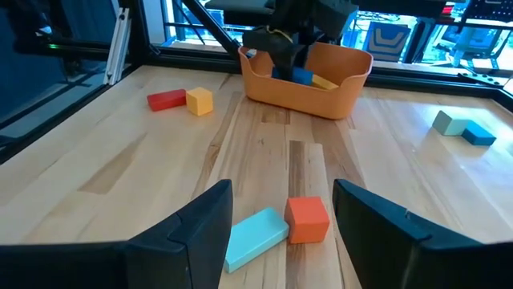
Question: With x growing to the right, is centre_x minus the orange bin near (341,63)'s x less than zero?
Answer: yes

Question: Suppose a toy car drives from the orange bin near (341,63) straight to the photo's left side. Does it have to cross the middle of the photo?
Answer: yes

